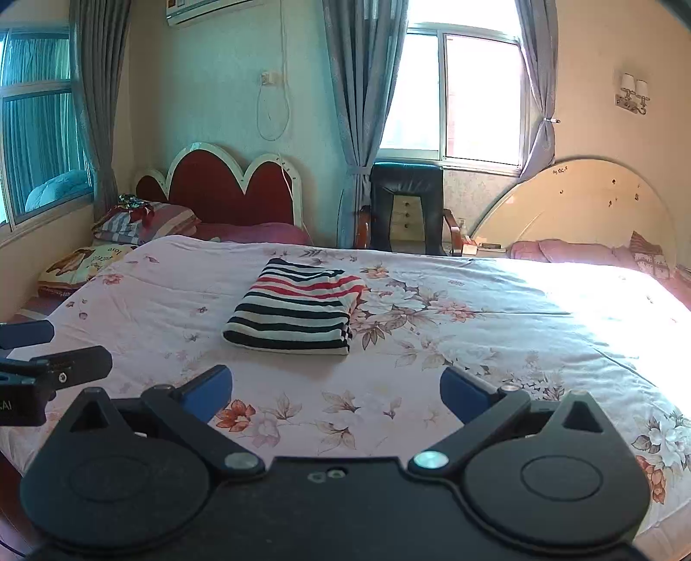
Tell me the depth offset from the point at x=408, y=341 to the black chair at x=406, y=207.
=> approximately 1.30 meters
